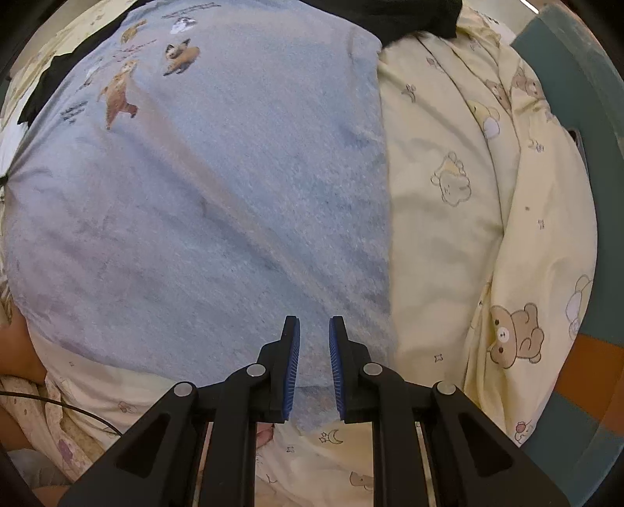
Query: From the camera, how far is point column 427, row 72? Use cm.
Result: About 18.0 cm.
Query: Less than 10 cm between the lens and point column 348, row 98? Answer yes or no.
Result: No.
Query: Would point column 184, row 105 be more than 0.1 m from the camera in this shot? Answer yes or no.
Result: Yes.
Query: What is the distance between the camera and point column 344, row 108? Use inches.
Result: About 7.2 in.
